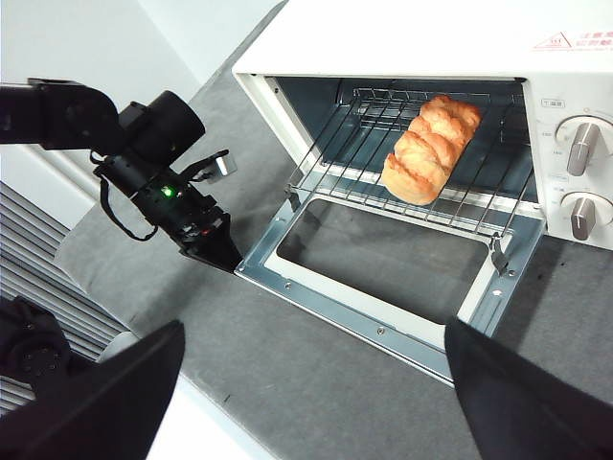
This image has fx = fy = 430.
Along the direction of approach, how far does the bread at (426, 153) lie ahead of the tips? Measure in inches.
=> about 10.3 inches
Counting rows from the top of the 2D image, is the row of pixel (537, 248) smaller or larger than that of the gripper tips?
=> smaller
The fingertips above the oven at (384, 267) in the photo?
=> no
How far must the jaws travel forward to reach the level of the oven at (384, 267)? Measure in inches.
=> about 12.6 inches
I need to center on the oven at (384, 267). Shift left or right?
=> right
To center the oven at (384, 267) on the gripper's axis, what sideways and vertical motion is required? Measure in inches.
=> right 3.0 inches; down 5.5 inches
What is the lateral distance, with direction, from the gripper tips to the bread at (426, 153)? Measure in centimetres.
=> right 9.5 centimetres
